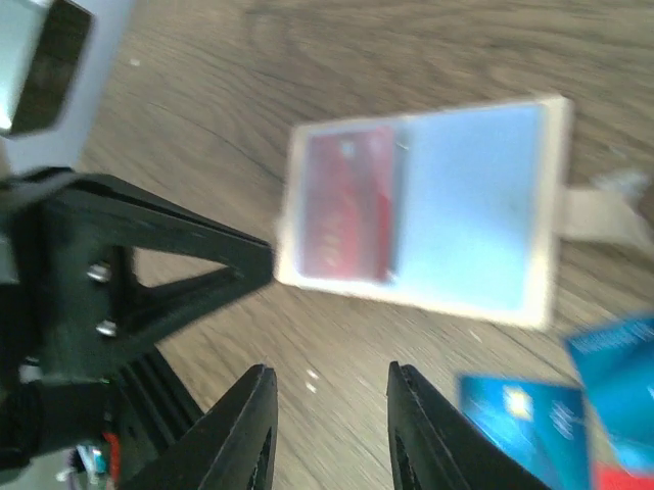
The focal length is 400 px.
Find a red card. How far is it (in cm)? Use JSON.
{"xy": [348, 205], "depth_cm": 23.7}
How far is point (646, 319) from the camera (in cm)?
15.4
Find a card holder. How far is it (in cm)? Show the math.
Location: (423, 209)
Edge pixels: (410, 305), (433, 111)
Span in the image = √((433 − 410)² + (305 − 111)²) = 195 px
True span ≈ 10.4 cm
Depth = focal length × true span / span in the image = 400 × 10.4 / 195 = 21.3 cm
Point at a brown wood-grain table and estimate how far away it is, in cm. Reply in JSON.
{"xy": [308, 83], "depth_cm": 27.1}
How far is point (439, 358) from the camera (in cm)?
20.0
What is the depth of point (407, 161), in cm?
21.5
